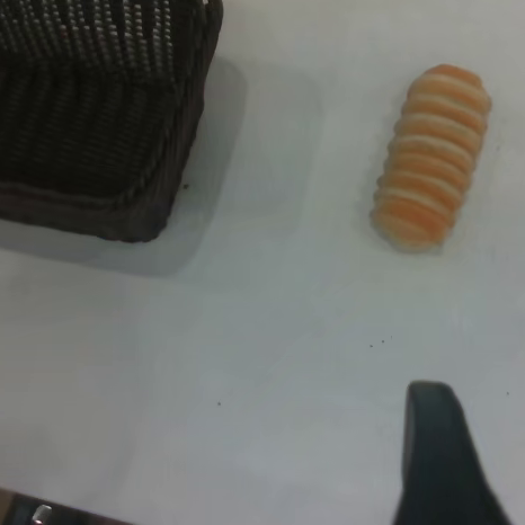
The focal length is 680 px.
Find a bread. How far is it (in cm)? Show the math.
Position in the image: (433, 156)
Edge pixels: (403, 249), (459, 68)
Apparent size = sqrt((459 - 403)^2 + (249 - 68)^2) = 189 px
True size ≈ 14.5 cm
Depth = focal length * true size / apparent size = 680 * 14.5 / 189 = 52.2 cm
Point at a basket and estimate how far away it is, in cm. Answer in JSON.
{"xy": [82, 109], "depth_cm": 56.6}
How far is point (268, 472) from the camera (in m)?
0.450
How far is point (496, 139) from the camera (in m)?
0.529
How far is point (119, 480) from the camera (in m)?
0.457
